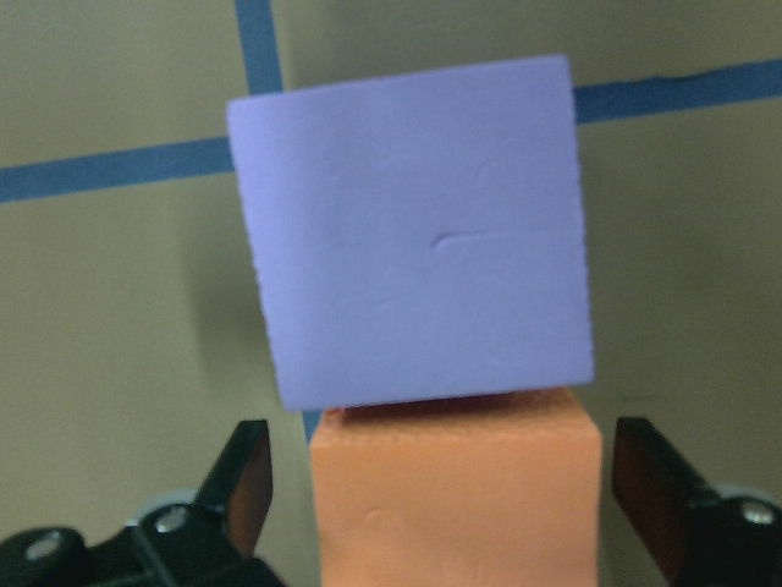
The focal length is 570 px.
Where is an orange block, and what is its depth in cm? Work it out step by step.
Pixel: (466, 492)
Opposite edges: (314, 487), (598, 487)
Apparent size = 598 − 314 = 284 px
Real size ≈ 5.6 cm
Distance from the camera = focal length × real size ÷ apparent size = 570 × 5.6 ÷ 284 = 11.2 cm
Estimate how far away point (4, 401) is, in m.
0.18
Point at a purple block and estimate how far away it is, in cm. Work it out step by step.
Pixel: (413, 217)
Opposite edges: (254, 257), (582, 217)
Apparent size = √((582 − 254)² + (257 − 217)²) = 330 px
Real size ≈ 6.0 cm
Distance from the camera = focal length × real size ÷ apparent size = 570 × 6.0 ÷ 330 = 10.4 cm
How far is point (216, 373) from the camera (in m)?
0.18
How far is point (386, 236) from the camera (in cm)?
10.4
